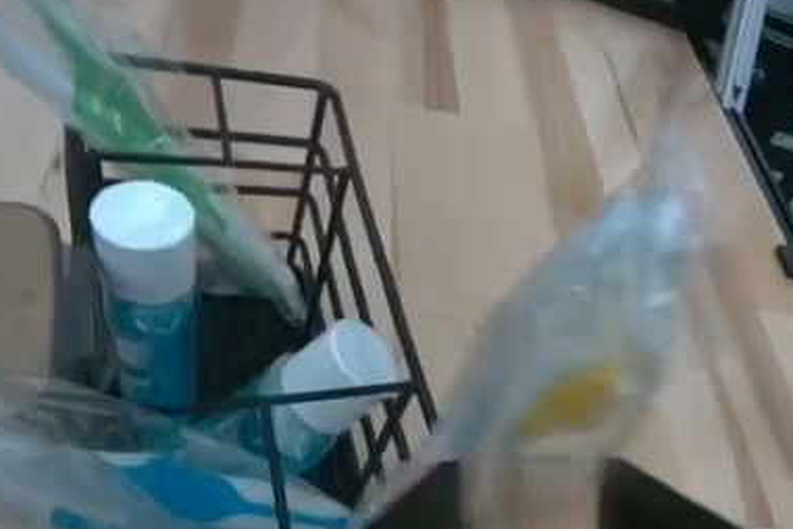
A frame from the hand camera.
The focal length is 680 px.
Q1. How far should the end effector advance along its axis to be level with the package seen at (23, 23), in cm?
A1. About 5.9 centimeters.

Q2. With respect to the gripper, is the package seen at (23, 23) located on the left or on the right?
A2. Confirmed: left.

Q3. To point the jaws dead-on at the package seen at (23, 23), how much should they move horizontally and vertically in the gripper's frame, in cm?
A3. It's 10.5 centimeters to the left and 7.5 centimeters up in the gripper's frame.

